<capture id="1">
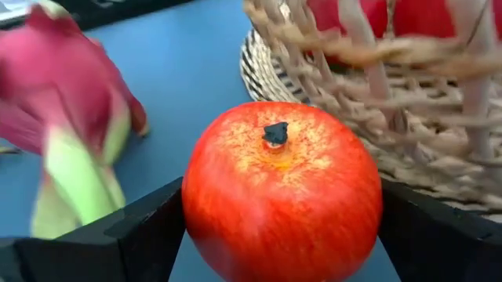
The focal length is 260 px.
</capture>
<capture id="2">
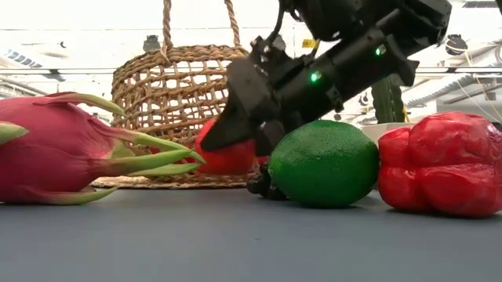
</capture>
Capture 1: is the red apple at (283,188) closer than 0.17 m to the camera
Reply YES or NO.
YES.

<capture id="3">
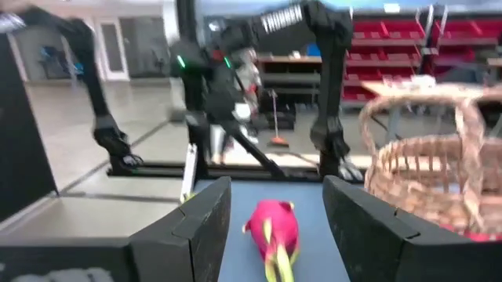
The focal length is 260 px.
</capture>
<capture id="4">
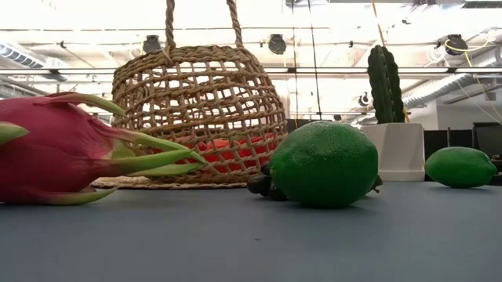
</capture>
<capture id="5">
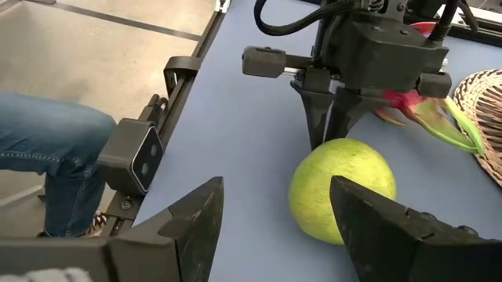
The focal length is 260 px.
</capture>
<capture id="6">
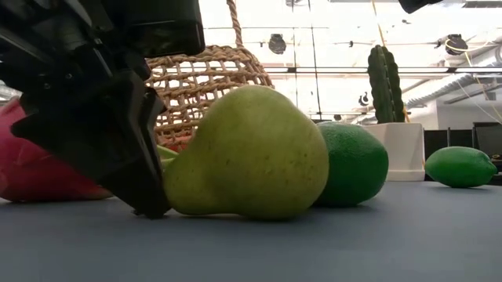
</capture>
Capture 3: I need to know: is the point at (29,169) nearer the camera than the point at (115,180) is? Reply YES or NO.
YES.

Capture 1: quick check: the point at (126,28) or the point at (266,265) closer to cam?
point at (266,265)

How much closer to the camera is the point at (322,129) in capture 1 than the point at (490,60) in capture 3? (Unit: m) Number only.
3.239

